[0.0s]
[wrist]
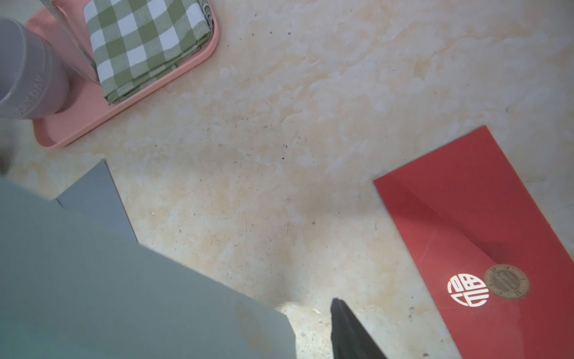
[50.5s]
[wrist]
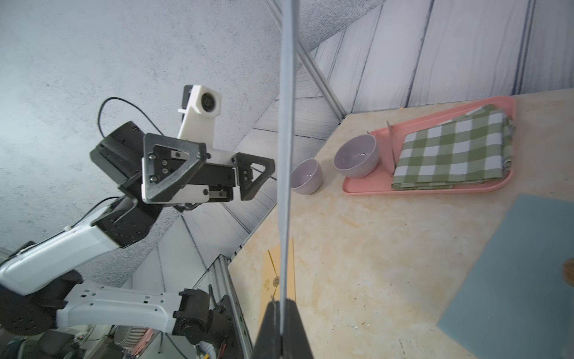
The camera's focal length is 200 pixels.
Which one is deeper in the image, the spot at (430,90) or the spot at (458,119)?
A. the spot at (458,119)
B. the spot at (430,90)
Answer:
B
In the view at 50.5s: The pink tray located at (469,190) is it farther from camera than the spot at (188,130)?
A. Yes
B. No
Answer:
A
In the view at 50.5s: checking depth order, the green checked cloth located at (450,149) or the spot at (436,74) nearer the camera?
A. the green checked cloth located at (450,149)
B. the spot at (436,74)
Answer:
A
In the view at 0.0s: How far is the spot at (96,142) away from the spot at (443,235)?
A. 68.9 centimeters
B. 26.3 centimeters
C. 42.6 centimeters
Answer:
C
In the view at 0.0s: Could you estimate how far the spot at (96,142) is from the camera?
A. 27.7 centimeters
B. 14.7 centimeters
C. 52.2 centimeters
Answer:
A
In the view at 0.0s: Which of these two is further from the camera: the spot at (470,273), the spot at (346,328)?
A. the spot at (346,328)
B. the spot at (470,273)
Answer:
B
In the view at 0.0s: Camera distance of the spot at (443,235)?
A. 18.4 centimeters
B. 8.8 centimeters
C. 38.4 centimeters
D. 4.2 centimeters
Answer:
A
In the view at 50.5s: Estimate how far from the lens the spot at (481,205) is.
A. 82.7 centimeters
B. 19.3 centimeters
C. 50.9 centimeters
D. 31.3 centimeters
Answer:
D
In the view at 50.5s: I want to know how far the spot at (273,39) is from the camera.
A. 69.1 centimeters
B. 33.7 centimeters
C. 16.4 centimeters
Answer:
A
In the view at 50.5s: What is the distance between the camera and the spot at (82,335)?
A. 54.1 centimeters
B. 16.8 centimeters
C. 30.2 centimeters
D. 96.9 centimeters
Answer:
D
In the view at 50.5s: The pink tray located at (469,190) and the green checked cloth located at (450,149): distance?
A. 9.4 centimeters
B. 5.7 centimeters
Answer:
A
